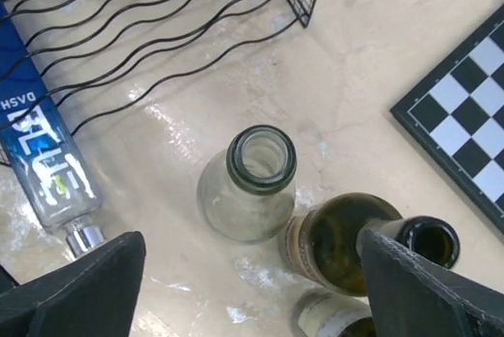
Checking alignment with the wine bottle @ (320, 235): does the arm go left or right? I'd say right.
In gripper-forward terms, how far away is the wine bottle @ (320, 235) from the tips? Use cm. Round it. The wine bottle @ (320, 235): 10 centimeters.
